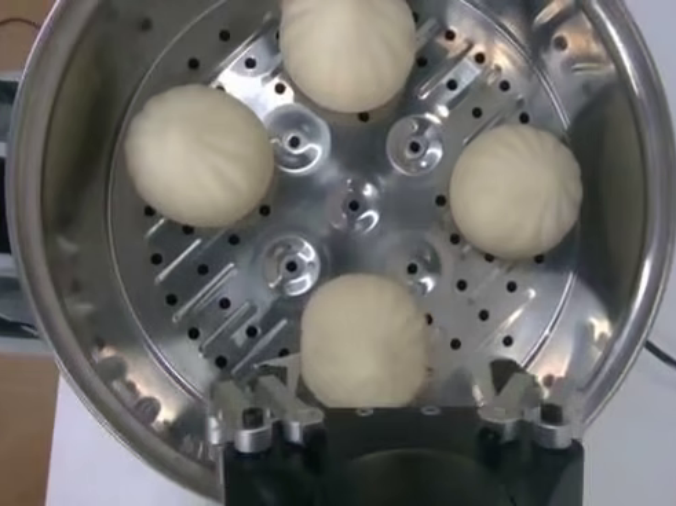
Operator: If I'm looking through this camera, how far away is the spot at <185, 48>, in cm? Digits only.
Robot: 27.0
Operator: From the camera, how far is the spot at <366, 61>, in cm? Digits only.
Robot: 23.8
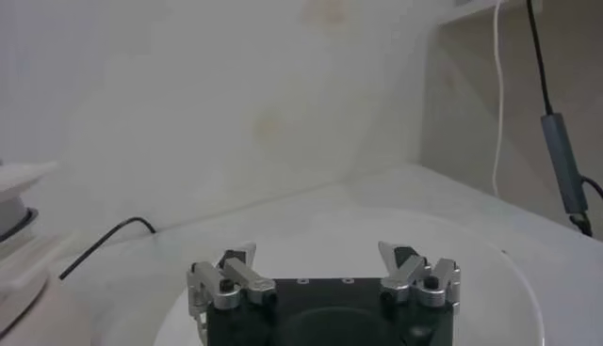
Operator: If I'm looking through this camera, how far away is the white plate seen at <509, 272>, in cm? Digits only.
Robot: 24.5
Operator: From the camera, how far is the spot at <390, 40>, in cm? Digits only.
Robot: 57.7
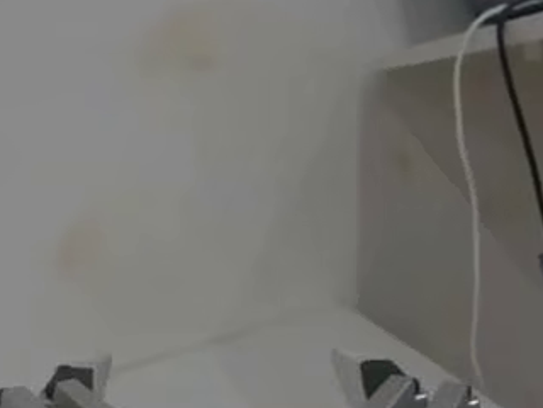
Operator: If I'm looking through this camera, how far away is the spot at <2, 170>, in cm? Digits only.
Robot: 53.0
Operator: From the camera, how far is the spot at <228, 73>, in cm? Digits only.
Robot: 59.4
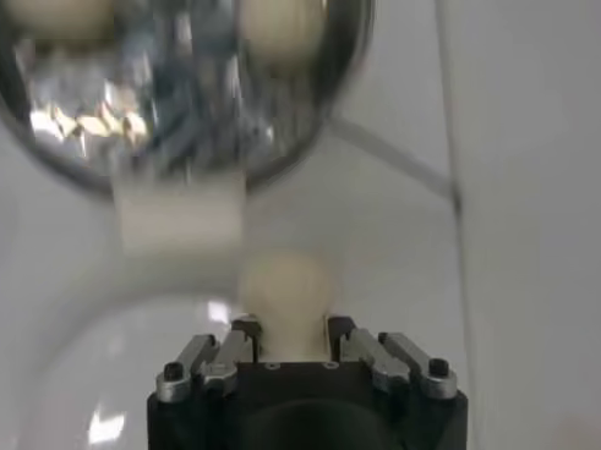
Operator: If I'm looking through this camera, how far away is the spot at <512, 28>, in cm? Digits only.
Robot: 46.1
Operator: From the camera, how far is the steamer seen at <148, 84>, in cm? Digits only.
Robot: 31.7
